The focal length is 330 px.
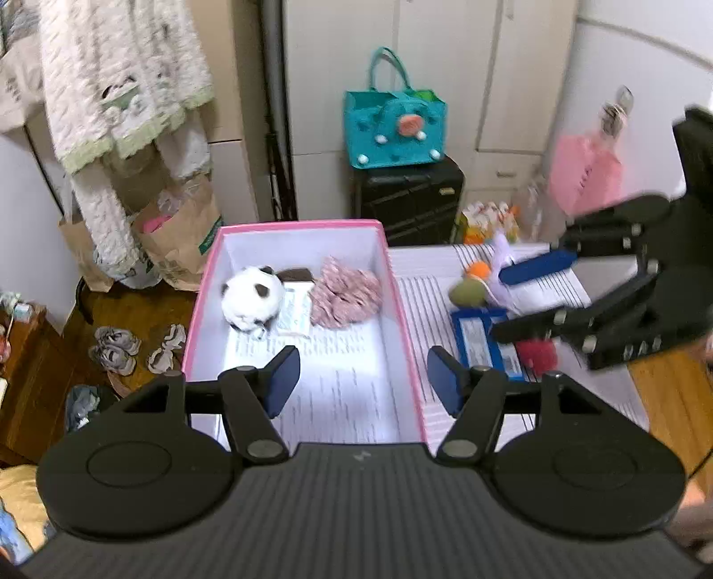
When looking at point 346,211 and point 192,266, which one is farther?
point 346,211

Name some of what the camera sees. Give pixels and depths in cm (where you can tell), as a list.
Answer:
- black suitcase (408, 201): 97.5 cm
- red pompom (537, 354): 35.4 cm
- white panda plush (252, 296): 35.4 cm
- orange ball (478, 270): 45.2 cm
- blue-framed card (484, 341)
- green ball (467, 293): 42.6 cm

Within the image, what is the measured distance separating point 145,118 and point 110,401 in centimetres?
71.5

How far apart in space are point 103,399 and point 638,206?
1.014m

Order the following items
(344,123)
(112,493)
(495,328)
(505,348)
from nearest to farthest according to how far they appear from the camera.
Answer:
(112,493) → (495,328) → (505,348) → (344,123)

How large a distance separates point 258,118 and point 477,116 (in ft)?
2.617

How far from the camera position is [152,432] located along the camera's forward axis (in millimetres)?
55

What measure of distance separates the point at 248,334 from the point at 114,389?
833 mm

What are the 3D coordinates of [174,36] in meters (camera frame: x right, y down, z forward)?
(-0.504, -0.655, 0.626)

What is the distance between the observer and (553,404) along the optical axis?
0.227 ft

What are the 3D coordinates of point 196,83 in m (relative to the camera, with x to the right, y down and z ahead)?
(-0.464, -0.549, 0.748)

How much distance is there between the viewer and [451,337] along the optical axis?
0.411 metres

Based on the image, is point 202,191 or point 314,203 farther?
point 314,203

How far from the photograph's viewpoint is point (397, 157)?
3.037 feet

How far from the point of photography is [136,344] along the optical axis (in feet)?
3.351

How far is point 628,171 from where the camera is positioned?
0.723m

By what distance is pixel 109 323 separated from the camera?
109.6cm

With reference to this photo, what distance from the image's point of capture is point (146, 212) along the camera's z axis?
939mm
